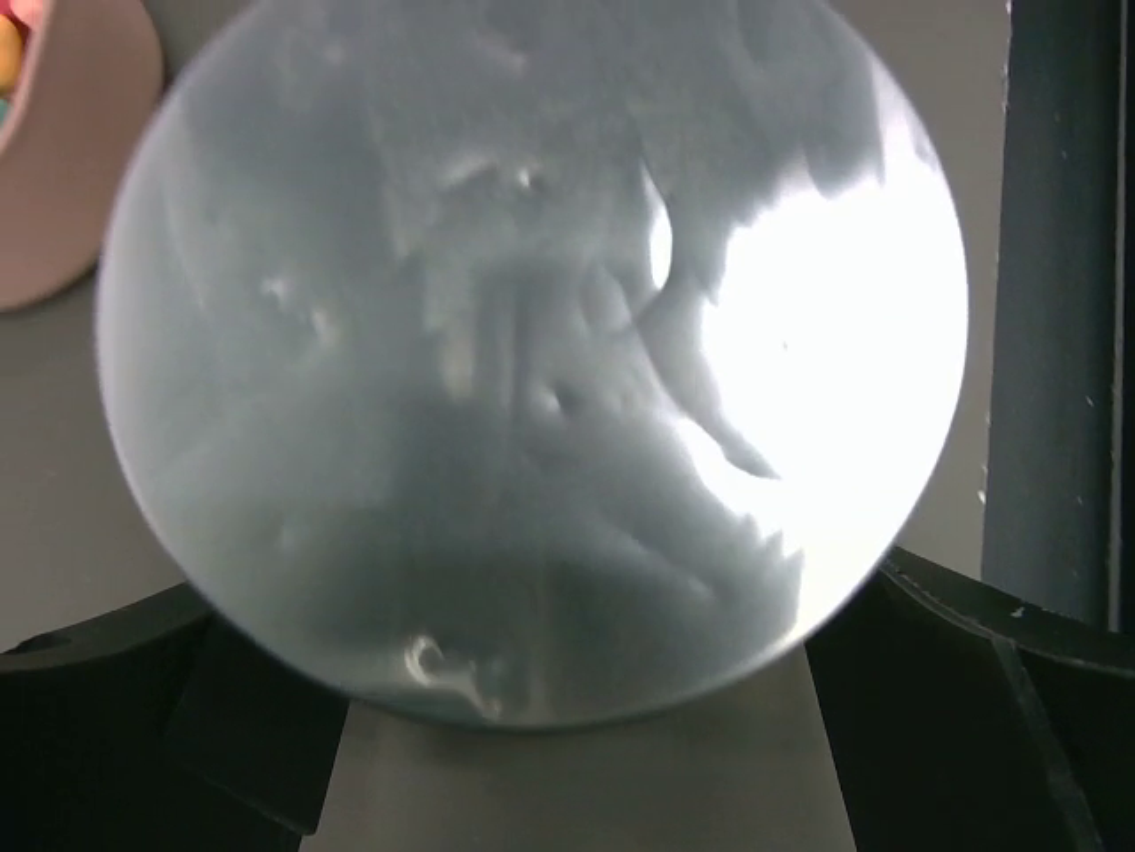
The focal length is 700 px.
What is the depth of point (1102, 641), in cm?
7.4
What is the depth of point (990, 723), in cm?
7.4
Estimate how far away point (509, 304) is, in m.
0.065
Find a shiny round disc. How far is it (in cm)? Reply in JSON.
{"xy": [534, 323], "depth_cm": 6.5}
